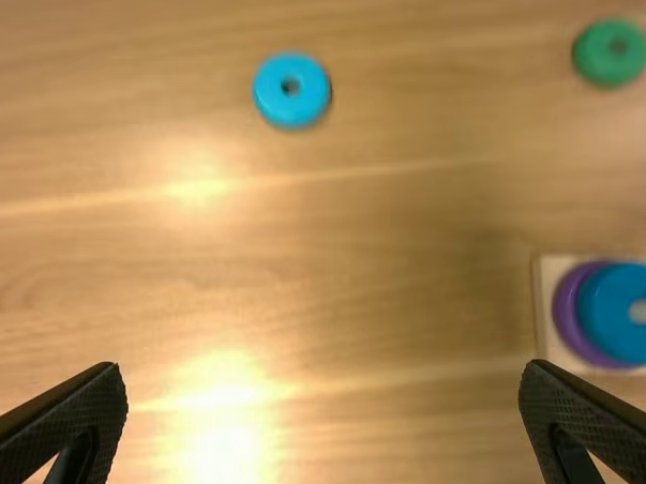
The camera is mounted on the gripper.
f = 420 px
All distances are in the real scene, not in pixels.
Between point (x=437, y=45) and point (x=317, y=191), how far is it? -> About 16.9 cm.
distance from camera to point (x=625, y=170)? -> About 34.7 cm.
How far is point (x=437, y=45) from me, looking through this camera? -> About 36.5 cm.
distance point (x=625, y=170) and point (x=301, y=321) -> About 29.4 cm.
Tell me how far into the scene point (x=501, y=218) sits, measured from the camera. -> About 33.8 cm.
Tell me how far into the scene point (x=582, y=258) sits, measured from the camera. -> About 31.4 cm.
